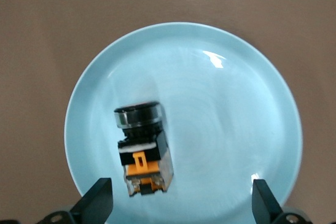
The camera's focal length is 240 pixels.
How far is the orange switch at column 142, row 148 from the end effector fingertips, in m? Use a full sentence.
The orange switch at column 142, row 148 is located 0.041 m from the end effector's fingertips.
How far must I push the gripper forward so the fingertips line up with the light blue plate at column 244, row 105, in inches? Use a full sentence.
Projected onto the approach axis, the distance from the fingertips to the light blue plate at column 244, row 105 comes to 1.4 in.
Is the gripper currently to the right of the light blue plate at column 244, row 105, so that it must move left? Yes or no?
no
